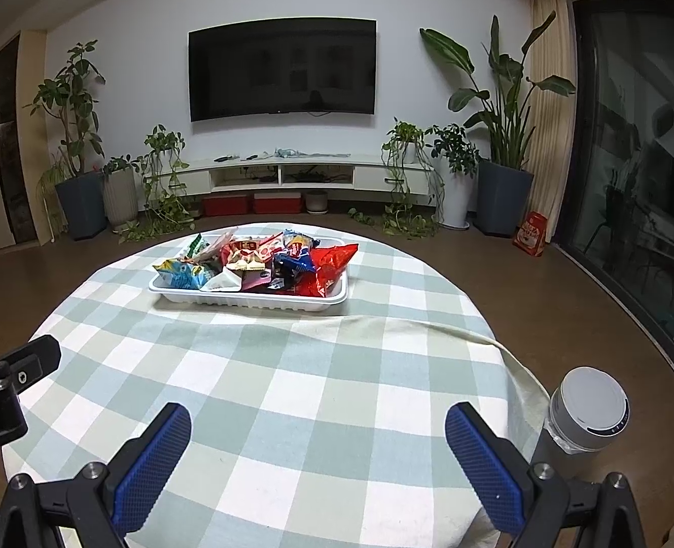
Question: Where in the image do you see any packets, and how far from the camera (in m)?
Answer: (261,261), 0.40 m

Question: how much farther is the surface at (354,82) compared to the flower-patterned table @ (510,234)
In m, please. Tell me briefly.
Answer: I'd need a view that shows the flower-patterned table, and this one doesn't.

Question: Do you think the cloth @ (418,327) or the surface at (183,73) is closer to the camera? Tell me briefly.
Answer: It looks like the cloth @ (418,327) is nearer.

